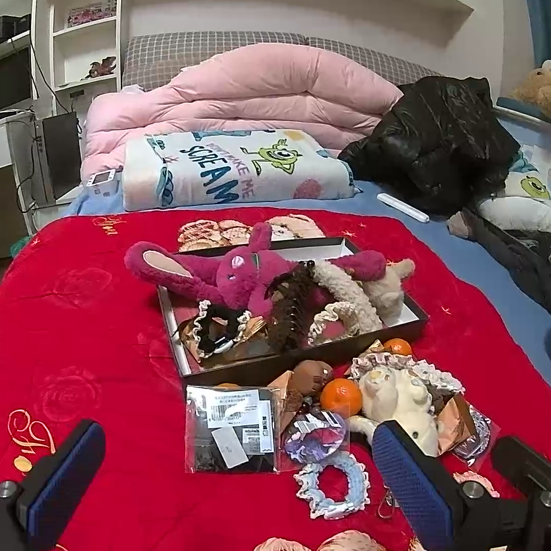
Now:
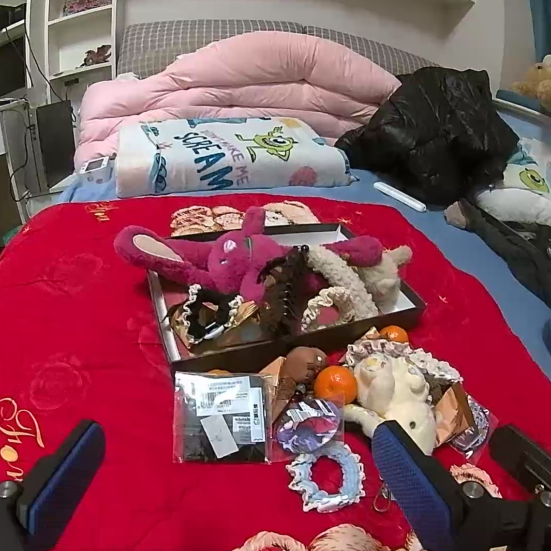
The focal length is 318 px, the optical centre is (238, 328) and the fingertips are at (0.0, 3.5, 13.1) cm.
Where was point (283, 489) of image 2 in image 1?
[291, 497]
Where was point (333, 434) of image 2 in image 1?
[339, 445]
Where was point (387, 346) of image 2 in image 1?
[391, 359]
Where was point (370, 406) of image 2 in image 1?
[374, 417]
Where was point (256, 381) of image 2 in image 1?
[265, 394]
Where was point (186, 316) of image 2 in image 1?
[196, 331]
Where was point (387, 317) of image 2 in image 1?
[391, 330]
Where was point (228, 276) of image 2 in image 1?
[236, 291]
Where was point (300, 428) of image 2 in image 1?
[307, 439]
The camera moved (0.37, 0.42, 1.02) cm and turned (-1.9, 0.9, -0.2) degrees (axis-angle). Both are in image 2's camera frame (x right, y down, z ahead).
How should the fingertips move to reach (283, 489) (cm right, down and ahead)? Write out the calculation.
In image 1: (291, 497)
Lens distortion: too large to triangulate
Depth ≈ 21.6 cm
Right of the camera ≈ 3.4 cm
Down from the camera ≈ 12.1 cm
Offset = (right, down, depth) - fingertips = (3.4, 12.1, 21.6) - (0.0, 3.5, 13.1) = (3.4, 8.6, 8.5) cm
Between the fingers? no
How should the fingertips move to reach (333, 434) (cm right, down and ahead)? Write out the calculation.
In image 1: (339, 445)
Lens distortion: too large to triangulate
Depth ≈ 22.4 cm
Right of the camera ≈ 7.2 cm
Down from the camera ≈ 8.1 cm
Offset = (right, down, depth) - fingertips = (7.2, 8.1, 22.4) - (0.0, 3.5, 13.1) = (7.2, 4.6, 9.3) cm
Between the fingers? no
